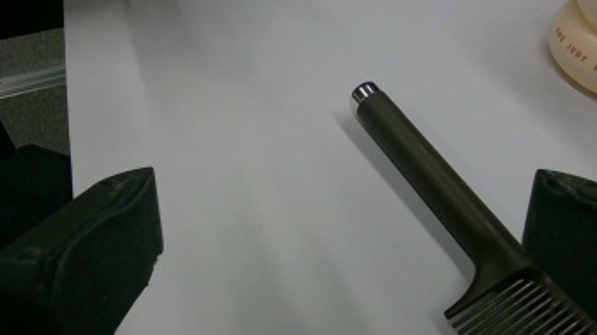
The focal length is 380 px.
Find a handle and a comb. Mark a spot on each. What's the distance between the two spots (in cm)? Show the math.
Handle: at (494, 251), depth ≈ 15.0 cm
Comb: at (516, 320), depth ≈ 13.7 cm
Difference in the image plane ≈ 2.2 cm
Depth difference = 15.0 − 13.7 = 1.3 cm
Straight-line distance = √(difference in the image plane² + depth difference²) = √(2.2² + 1.3²) = 2.6 cm
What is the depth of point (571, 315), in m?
0.134
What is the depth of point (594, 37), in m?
0.208
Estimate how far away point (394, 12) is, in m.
0.284
